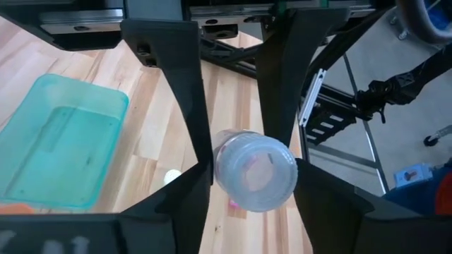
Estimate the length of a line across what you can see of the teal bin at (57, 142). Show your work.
Physical span ≈ 19.0 cm
Edges: (40, 206), (74, 79)
Span in pixels = √((74 - 40)² + (206 - 79)²) = 131 px
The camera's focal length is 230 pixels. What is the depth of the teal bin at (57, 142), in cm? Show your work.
Depth = focal length · physical span / span in pixels = 230 · 19.0 / 131 = 33.4 cm
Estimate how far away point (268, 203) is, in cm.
9.4
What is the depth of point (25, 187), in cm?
31.4
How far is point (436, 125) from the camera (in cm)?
264.9
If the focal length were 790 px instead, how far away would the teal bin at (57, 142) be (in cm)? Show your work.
Depth = focal length · physical span / span in pixels = 790 · 19.0 / 131 = 114.6 cm
